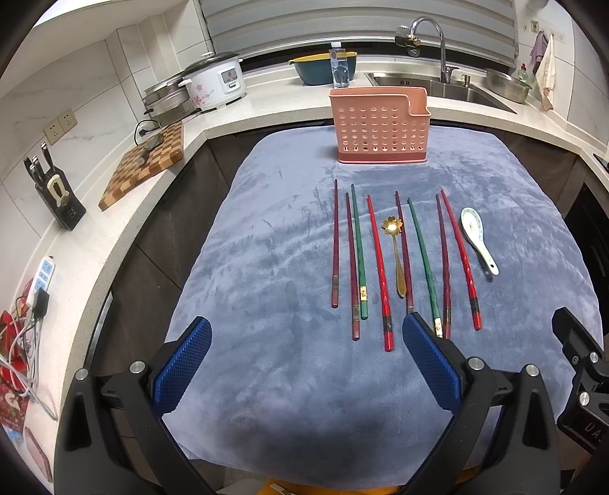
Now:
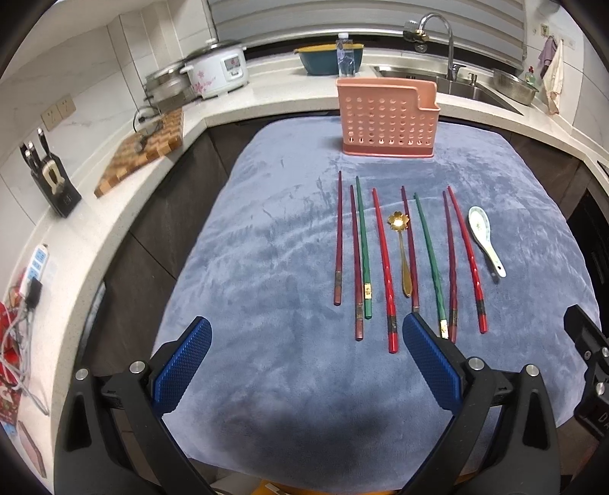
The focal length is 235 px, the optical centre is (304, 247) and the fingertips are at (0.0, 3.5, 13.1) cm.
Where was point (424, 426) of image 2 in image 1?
[421, 421]
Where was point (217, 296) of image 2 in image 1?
[221, 302]
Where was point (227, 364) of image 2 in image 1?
[231, 366]
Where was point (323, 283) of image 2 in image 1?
[321, 287]
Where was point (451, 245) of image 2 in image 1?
[444, 246]
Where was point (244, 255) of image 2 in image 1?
[245, 263]
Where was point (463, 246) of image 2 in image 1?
[456, 246]
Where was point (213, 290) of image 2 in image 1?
[217, 297]
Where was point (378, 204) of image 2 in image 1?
[373, 210]
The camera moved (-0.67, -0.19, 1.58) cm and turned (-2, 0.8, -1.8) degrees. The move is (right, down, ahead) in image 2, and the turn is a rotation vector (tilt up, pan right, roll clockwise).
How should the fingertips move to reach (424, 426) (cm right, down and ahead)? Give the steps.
Match in image 1: (421, 421)
Lens distortion: too large to triangulate
Depth by eye ≈ 15.0 cm
Right of the camera ≈ 11.3 cm
Down from the camera ≈ 16.9 cm
Offset = (right, down, depth) - fingertips = (11.3, 16.9, 15.0) - (0.0, 3.5, 13.1) = (11.3, 13.4, 1.9) cm
Between the fingers? no
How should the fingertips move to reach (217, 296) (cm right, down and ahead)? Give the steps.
Match in image 1: (221, 302)
Lens distortion: small
Without the rotation = (221, 302) rotated by (2, -0.8, 1.8) degrees = (216, 291)
Parallax in y = 291 - 296 = -5 px, too small to triangulate
Depth by eye ≈ 26.8 cm
Right of the camera ≈ -10.7 cm
Down from the camera ≈ 6.0 cm
Offset = (right, down, depth) - fingertips = (-10.7, 6.0, 26.8) - (0.0, 3.5, 13.1) = (-10.7, 2.5, 13.7) cm
Between the fingers? no
